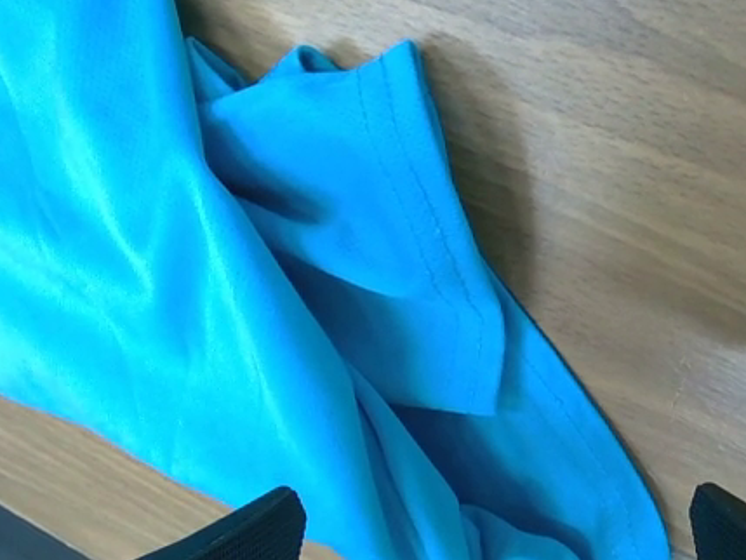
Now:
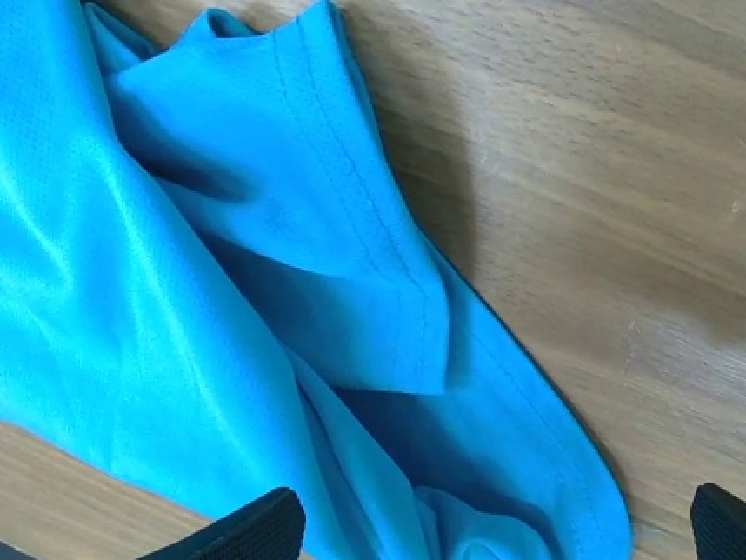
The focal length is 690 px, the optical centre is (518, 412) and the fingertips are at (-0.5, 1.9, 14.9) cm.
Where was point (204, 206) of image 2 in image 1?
[280, 226]
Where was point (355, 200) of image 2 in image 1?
[424, 227]
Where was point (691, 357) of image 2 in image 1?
[739, 393]
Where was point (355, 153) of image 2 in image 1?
[427, 184]
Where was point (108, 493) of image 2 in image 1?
[161, 496]
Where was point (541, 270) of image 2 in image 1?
[597, 303]
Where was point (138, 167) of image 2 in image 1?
[222, 188]
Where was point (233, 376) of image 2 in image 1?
[297, 387]
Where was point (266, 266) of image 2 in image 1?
[334, 285]
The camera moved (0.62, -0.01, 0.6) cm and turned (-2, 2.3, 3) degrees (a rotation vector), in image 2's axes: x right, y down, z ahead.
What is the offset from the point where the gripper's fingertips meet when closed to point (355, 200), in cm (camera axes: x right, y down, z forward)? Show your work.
Match in image 1: (424, 227)
Lens distortion: small
Corrected for the turn = (424, 227) rotated by (2, -2.3, -3) degrees = (384, 206)
Disparity in x = 384 - 355 = 29 px
Pixels from centre = 384 - 518 = -134 px
Depth = (focal length × move right - pixels from centre × move ahead) / disparity = (690 × 0.62 - (-134) × 0.6) / 29 = (427.8 - (-80.4)) / 29 = 508.2 / 29 = 17.5 cm
Right of the camera = (x - centre x) × depth / focal length = (355 - 518) × 17.5 / 690 = -4.1 cm
Down from the camera = (y - centre y) × depth / focal length = (200 - 412) × 17.5 / 690 = -5.4 cm
Offset = (right, down, depth) - fingertips = (-4.1, -5.4, 17.5) - (-0.5, 1.9, 14.9) = (-3.6, -7.3, 2.6) cm
Between the fingers? no
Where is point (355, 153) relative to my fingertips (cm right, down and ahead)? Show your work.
Match in image 1: (427, 184)
Lens distortion: small
Corrected for the turn = (427, 184) rotated by (2, -2.3, -3) degrees = (385, 161)
Disparity in x = 385 - 355 = 30 px
Pixels from centre = 385 - 518 = -133 px
Depth = (focal length × move right - pixels from centre × move ahead) / disparity = (690 × 0.62 - (-133) × 0.6) / 30 = (427.8 - (-79.8)) / 30 = 507.6 / 30 = 16.9 cm
Right of the camera = (x - centre x) × depth / focal length = (355 - 518) × 16.9 / 690 = -4.0 cm
Down from the camera = (y - centre y) × depth / focal length = (153 - 412) × 16.9 / 690 = -6.3 cm
Offset = (right, down, depth) - fingertips = (-4.0, -6.3, 16.9) - (-0.5, 1.9, 14.9) = (-3.5, -8.2, 2.0) cm
Between the fingers? no
